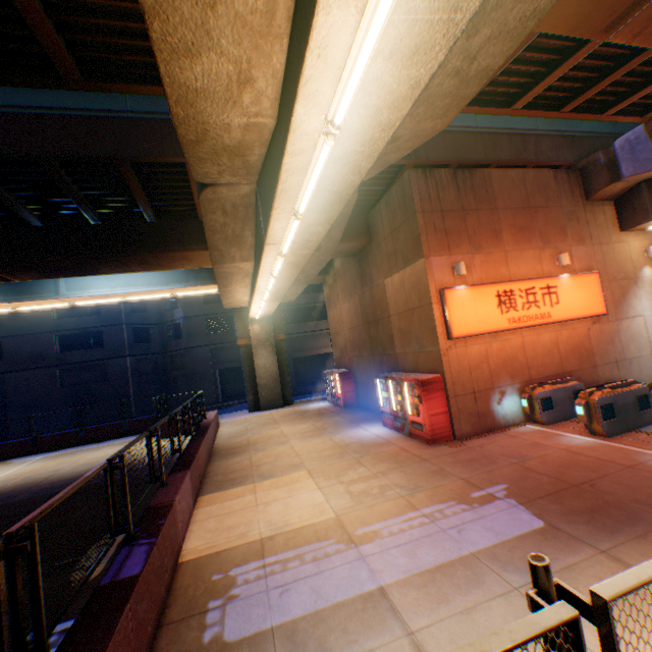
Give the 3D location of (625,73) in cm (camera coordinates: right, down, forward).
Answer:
(800, -674, 872)

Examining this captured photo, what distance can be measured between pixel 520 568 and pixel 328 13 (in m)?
6.76

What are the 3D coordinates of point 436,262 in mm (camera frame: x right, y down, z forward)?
(3597, -2072, 10609)

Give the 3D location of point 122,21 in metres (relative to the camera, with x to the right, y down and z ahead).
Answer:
(-3.45, -5.16, 5.53)

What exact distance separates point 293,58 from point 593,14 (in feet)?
15.8

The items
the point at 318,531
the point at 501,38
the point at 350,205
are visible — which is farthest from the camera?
the point at 350,205

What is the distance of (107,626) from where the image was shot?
3.26 meters

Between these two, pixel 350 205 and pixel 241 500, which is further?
pixel 350 205

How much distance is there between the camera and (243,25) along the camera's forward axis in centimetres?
341

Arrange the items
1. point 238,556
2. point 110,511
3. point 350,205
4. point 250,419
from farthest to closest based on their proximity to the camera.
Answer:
point 250,419
point 350,205
point 238,556
point 110,511

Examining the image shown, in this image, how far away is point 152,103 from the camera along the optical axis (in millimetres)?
8891

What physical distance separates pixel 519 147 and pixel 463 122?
248cm

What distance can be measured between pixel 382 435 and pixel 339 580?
7253mm

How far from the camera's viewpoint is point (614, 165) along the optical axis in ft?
38.9

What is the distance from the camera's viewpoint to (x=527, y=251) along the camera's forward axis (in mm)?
11625

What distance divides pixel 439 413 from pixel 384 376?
8.99 feet

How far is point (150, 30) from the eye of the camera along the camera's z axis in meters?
3.31

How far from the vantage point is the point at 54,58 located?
18.8ft

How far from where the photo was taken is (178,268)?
1368 cm

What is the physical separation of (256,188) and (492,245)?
8108 mm

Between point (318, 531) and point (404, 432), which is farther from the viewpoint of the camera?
point (404, 432)

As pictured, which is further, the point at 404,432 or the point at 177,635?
the point at 404,432

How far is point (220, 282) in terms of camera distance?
13.7 meters
